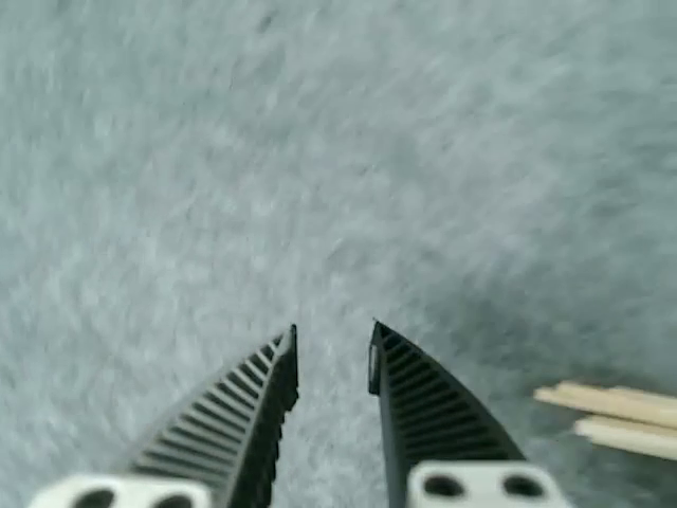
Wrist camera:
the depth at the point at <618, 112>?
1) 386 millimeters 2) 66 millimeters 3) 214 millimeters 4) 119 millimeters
3
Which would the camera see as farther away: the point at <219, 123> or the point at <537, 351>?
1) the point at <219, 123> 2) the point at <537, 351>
1
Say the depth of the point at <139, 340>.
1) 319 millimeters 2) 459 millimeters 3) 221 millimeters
3
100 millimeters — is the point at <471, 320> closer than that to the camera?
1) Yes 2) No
2
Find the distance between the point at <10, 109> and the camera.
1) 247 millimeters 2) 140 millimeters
1
